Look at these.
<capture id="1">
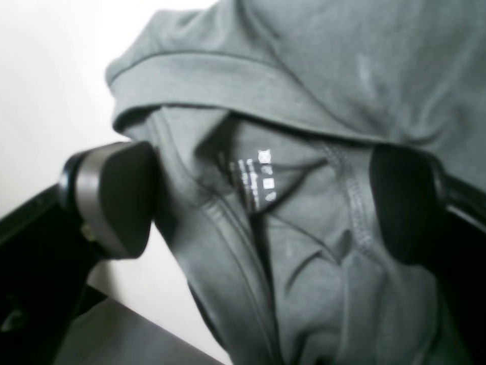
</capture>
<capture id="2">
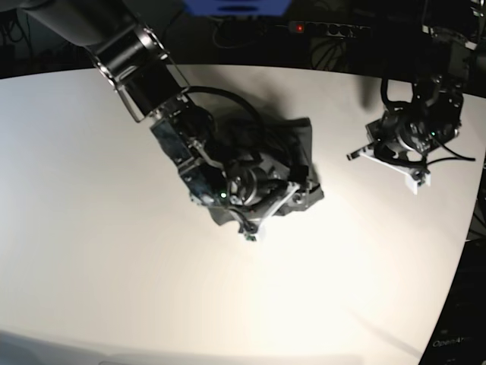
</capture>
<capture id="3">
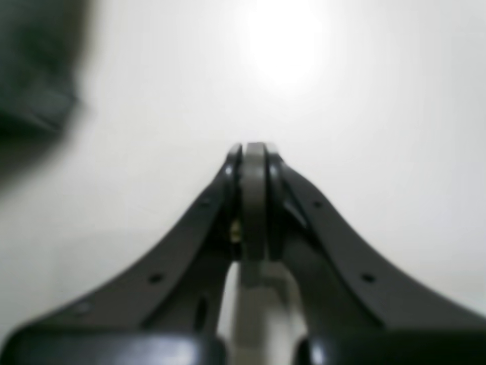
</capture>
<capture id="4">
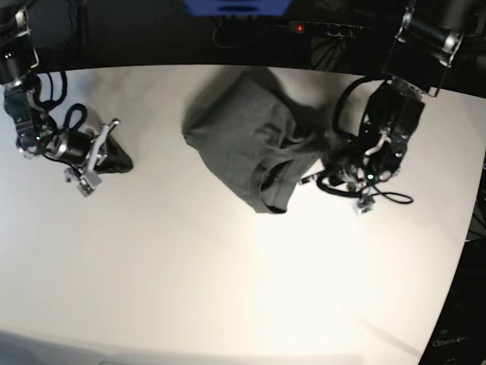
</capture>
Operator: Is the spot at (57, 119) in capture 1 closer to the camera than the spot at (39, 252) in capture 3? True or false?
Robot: False
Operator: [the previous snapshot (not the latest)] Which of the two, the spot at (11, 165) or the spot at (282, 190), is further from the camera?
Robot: The spot at (11, 165)
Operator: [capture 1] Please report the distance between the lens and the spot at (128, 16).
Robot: About 6.5 in
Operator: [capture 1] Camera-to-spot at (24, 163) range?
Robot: About 10.7 in
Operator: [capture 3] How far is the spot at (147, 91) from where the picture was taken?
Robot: About 4.9 in
